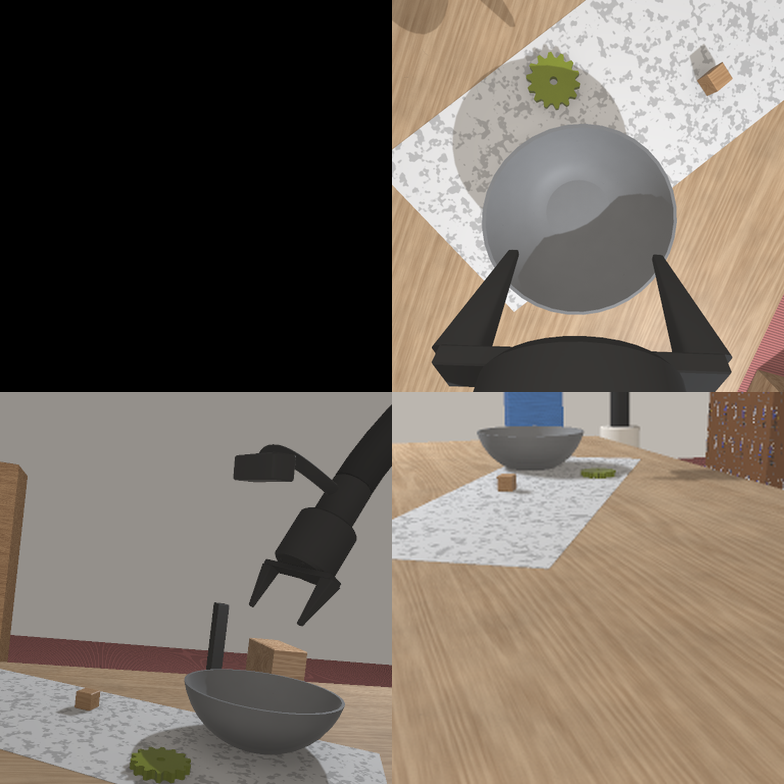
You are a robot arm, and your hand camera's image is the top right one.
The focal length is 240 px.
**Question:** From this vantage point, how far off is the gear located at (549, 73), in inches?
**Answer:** 9.1

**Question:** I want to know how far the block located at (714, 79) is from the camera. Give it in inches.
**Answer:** 9.5

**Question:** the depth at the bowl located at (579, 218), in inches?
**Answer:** 10.2

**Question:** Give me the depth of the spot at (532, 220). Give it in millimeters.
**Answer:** 249

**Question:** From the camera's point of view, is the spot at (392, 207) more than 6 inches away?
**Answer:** Yep.

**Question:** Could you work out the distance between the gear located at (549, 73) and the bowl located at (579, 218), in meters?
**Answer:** 0.145

